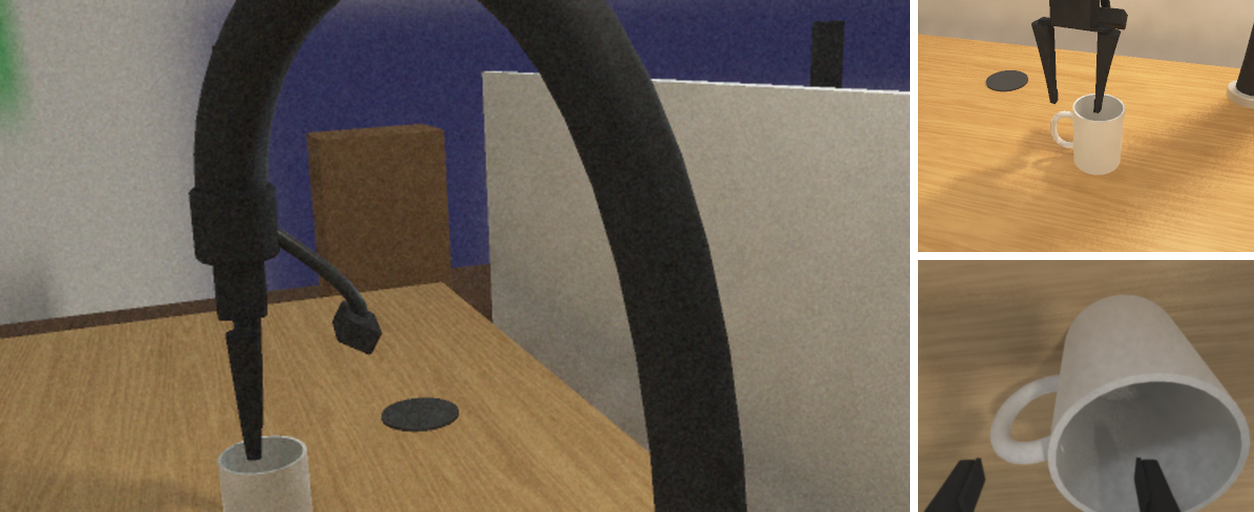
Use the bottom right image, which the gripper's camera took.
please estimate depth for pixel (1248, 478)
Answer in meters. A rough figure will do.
0.26 m
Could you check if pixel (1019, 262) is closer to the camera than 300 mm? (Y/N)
Y
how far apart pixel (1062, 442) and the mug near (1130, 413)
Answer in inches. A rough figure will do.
3 in
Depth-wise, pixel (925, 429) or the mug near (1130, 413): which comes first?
the mug near (1130, 413)
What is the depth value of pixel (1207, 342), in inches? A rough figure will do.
8 in
